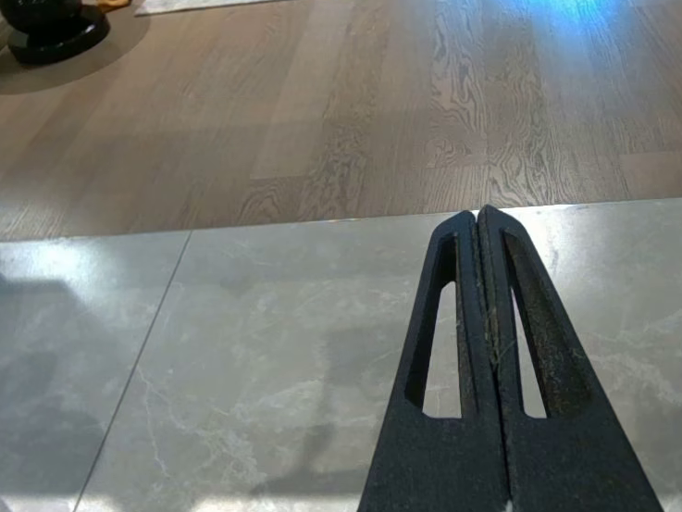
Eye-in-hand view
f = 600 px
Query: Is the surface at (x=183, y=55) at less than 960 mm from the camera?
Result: nope
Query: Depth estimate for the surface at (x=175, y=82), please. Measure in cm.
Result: The camera is 156.4 cm from the surface at (x=175, y=82).
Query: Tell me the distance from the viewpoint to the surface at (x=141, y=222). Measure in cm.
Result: That's 122.9 cm.
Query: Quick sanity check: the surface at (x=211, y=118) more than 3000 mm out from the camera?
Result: nope
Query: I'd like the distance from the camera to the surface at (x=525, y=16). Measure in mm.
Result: Approximately 1449 mm.
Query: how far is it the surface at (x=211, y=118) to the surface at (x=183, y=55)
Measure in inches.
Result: The distance is about 13.3 in.
